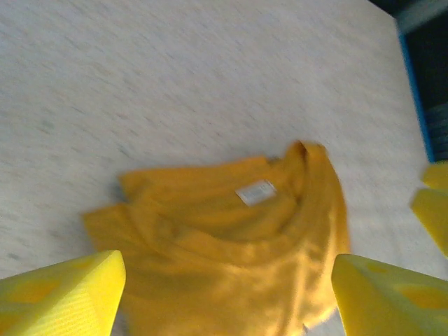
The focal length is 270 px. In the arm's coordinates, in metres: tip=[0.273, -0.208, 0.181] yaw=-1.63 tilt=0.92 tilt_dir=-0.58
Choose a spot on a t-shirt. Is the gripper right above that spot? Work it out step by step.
T-shirt: pixel (231, 245)
Spot straight below the gripper: (139, 257)
Error right in the image: about 0.065 m
Error up in the image: about 0.009 m
Image right, in the arm's axes = (cos(yaw), sin(yaw)) = (cos(-1.63), sin(-1.63)) = (-0.059, -0.998)
Image up, in the arm's axes = (-sin(yaw), cos(yaw)) = (0.998, -0.059)
Move = error right * image right + error up * image up = 0.065 * (-0.059, -0.998) + 0.009 * (0.998, -0.059) = (0.005, -0.065) m
Goal = tip + move = (0.273, -0.208) + (0.005, -0.065) = (0.278, -0.273) m
Length of the move = sqrt(0.005^2 + (-0.065)^2) = 0.065 m
Lined up (within 0.02 m)? 0.065 >= 0.02, so no
